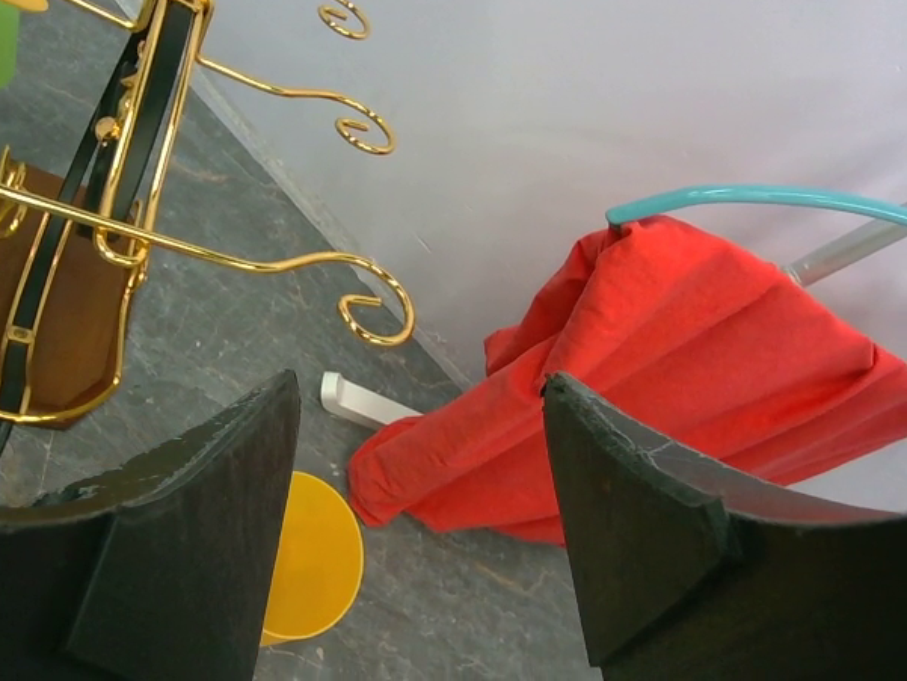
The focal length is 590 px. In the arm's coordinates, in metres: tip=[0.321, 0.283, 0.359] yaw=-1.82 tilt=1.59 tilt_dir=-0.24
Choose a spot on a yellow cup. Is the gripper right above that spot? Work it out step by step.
Yellow cup: pixel (317, 574)
Going straight down, the gripper lands at: (58, 636)
Gap right in the picture ≈ 0.098 m
Gap up in the picture ≈ 0.024 m
Picture right, in the arm's axes = (cos(yaw), sin(yaw)) = (cos(-1.82), sin(-1.82)) = (-0.247, -0.969)
Picture up, in the arm's axes = (-sin(yaw), cos(yaw)) = (0.969, -0.247)
Move = gap right × picture right + gap up × picture up = 0.098 × (-0.247, -0.969) + 0.024 × (0.969, -0.247) = (-0.001, -0.101) m
Goal = tip + move = (0.321, 0.283) + (-0.001, -0.101) = (0.320, 0.182) m
Distance to move = √((-0.001)² + (-0.101)²) = 0.101 m
Lined up (within 0.02 m)? 0.101 ≥ 0.02, so no
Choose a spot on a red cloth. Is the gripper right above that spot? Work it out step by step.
Red cloth: pixel (690, 332)
Going straight down, the gripper lands at: (58, 636)
Gap right in the picture ≈ 0.230 m
Gap up in the picture ≈ 0.146 m
Picture right, in the arm's axes = (cos(yaw), sin(yaw)) = (cos(-1.82), sin(-1.82)) = (-0.247, -0.969)
Picture up, in the arm's axes = (-sin(yaw), cos(yaw)) = (0.969, -0.247)
Move = gap right × picture right + gap up × picture up = 0.230 × (-0.247, -0.969) + 0.146 × (0.969, -0.247) = (0.085, -0.259) m
Goal = tip + move = (0.321, 0.283) + (0.085, -0.259) = (0.406, 0.024) m
Distance to move = √(0.085² + (-0.259)²) = 0.273 m
Lined up (within 0.02 m)? 0.273 ≥ 0.02, so no
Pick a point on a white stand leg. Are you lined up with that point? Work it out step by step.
White stand leg: pixel (344, 397)
Going straight down, the gripper lands at: (58, 636)
Gap right in the picture ≈ 0.165 m
Gap up in the picture ≈ 0.224 m
Picture right, in the arm's axes = (cos(yaw), sin(yaw)) = (cos(-1.82), sin(-1.82)) = (-0.247, -0.969)
Picture up, in the arm's axes = (-sin(yaw), cos(yaw)) = (0.969, -0.247)
Move = gap right × picture right + gap up × picture up = 0.165 × (-0.247, -0.969) + 0.224 × (0.969, -0.247) = (0.176, -0.215) m
Goal = tip + move = (0.321, 0.283) + (0.176, -0.215) = (0.497, 0.068) m
Distance to move = √(0.176² + (-0.215)²) = 0.278 m
Lined up (within 0.02 m)? 0.278 ≥ 0.02, so no
